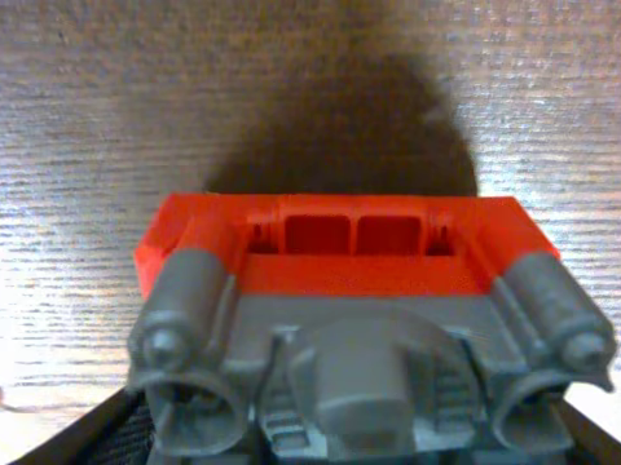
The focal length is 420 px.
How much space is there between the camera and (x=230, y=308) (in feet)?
0.215

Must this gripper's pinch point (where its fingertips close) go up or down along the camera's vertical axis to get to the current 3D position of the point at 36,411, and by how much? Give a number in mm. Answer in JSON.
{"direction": "down", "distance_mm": 22}

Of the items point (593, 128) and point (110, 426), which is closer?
point (110, 426)

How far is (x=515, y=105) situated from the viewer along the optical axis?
8.6 centimetres

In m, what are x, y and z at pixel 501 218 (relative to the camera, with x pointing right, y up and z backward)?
(0.036, 0.003, -0.077)

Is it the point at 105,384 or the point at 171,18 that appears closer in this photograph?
the point at 171,18

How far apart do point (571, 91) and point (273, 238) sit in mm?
69

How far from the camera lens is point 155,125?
0.089 meters

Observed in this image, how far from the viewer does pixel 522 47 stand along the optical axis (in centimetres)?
8.1

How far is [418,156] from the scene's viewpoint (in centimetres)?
9.2

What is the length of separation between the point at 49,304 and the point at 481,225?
109 mm

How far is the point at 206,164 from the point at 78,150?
28 millimetres

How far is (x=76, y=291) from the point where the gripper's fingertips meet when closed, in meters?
0.068

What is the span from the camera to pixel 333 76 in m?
0.084

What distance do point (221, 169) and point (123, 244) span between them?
3.3 cm

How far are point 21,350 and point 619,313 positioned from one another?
0.558 feet

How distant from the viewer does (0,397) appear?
13.1cm

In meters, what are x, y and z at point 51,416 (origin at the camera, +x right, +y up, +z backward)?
(-0.083, -0.059, -0.136)

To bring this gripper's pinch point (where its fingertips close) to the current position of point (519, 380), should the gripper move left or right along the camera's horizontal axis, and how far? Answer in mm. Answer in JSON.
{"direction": "right", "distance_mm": 28}

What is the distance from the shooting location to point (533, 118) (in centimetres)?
8.8

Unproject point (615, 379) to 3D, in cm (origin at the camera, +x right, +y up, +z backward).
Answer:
(9.6, -4.6, -12.8)

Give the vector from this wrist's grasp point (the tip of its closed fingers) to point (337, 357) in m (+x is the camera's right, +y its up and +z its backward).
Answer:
(0.001, 0.017, 0.037)

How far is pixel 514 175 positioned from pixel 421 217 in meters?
0.030

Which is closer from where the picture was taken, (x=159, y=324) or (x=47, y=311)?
(x=159, y=324)

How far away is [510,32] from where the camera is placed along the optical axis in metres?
0.080

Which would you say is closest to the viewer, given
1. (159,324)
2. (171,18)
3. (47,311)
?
(159,324)

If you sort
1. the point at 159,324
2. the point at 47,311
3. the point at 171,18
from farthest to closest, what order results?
1. the point at 47,311
2. the point at 171,18
3. the point at 159,324
